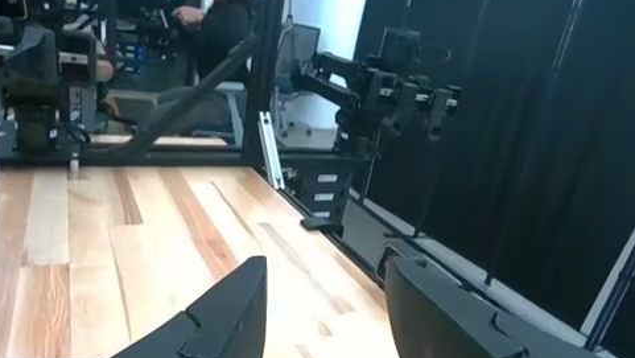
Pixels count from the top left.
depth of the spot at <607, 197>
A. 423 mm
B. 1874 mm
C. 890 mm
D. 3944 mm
B
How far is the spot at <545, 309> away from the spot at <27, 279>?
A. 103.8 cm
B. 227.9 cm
B
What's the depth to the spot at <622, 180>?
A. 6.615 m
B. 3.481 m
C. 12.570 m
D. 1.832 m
D
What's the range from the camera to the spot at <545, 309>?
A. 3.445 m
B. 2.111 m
B
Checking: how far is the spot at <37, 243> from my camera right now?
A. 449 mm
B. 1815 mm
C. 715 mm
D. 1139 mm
A
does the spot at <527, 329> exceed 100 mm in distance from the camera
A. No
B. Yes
A
